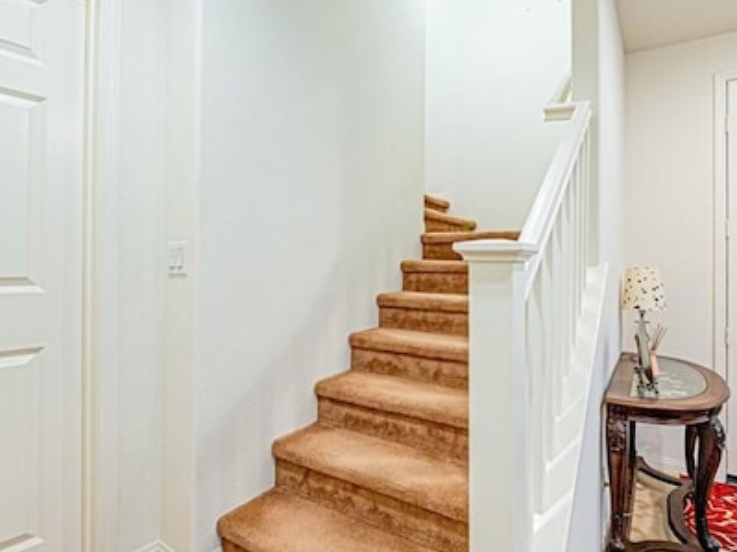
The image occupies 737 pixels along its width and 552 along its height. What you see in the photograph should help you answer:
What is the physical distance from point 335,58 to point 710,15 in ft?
6.35

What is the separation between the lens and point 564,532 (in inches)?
47.0

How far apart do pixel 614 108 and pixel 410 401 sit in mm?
1662

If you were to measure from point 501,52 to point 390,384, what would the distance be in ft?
9.07

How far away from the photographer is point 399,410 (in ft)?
6.26

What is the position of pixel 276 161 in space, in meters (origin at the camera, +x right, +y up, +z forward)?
(-0.38, 0.47, 2.08)

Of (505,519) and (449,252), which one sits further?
(449,252)

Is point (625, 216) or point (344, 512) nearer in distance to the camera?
point (344, 512)

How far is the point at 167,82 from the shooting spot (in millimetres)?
1858

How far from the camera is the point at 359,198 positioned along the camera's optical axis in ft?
8.53

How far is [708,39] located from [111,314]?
329 cm

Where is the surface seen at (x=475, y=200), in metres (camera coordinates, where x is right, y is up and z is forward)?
(0.83, 0.57, 3.76)

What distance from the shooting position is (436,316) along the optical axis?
2.46 metres

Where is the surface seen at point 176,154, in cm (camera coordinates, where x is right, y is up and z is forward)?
(-68, 43, 182)

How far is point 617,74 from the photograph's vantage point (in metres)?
2.53

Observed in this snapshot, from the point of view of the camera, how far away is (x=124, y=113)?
1.75m

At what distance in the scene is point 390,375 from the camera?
230 cm

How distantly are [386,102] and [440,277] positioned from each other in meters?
1.04

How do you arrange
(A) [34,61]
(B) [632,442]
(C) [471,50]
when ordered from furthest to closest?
(C) [471,50] > (B) [632,442] > (A) [34,61]

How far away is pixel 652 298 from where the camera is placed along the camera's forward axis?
2.09 m

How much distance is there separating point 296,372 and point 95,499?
0.84 metres

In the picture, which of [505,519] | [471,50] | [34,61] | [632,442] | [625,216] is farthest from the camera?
[471,50]

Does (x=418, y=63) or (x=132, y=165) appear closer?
(x=132, y=165)
